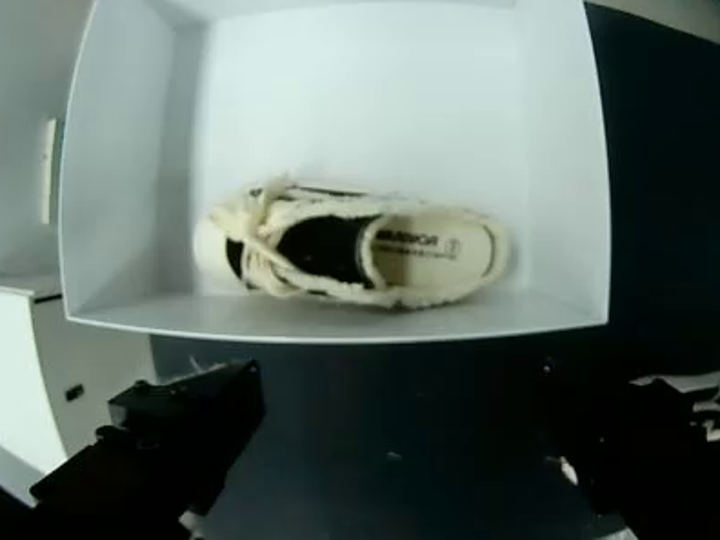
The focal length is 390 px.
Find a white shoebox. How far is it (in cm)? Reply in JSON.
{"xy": [384, 50], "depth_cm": 34.1}
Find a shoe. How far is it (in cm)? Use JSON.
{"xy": [288, 240], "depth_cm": 28.2}
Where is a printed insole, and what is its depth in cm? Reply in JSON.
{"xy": [433, 251], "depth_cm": 31.7}
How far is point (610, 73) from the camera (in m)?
0.343
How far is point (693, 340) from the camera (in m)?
0.346
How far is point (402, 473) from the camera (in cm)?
34.6
